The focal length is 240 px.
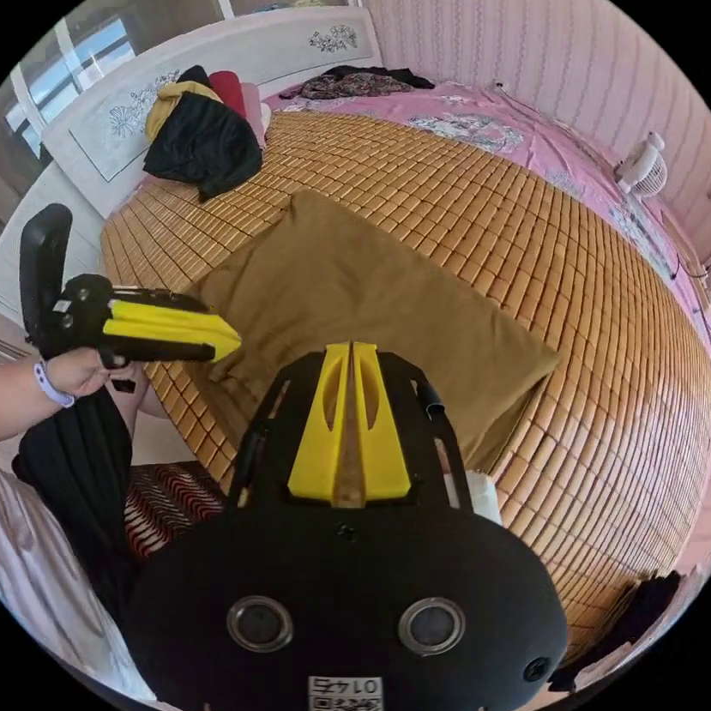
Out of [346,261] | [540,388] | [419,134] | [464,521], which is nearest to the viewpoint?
[464,521]

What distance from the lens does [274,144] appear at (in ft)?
1.496

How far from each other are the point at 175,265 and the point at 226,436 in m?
0.319

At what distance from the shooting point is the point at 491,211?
12.42 inches

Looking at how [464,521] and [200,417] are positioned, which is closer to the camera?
[464,521]

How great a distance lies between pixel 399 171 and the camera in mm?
364

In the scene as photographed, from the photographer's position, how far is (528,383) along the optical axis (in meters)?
0.227

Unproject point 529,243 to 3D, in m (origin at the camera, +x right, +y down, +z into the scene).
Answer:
(0.274, -0.171, 0.291)

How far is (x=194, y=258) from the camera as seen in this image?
1.090ft

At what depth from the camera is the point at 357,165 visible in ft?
1.241

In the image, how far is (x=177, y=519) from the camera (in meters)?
0.252

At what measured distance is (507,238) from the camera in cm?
29.7

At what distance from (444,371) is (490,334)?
0.244ft

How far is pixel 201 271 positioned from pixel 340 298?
237 millimetres

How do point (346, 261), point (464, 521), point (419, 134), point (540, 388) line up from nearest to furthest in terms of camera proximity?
point (464, 521), point (540, 388), point (346, 261), point (419, 134)

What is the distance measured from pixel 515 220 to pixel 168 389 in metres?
0.586

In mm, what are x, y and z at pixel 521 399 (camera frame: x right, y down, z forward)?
(179, 49, 223)

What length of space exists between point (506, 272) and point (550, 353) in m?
0.123

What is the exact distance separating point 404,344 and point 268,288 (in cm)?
18.6

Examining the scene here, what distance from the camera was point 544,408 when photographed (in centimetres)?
21.7

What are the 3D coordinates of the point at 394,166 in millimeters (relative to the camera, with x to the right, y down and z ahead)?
(79, -360, 371)

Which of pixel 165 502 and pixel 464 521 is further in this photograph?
pixel 165 502
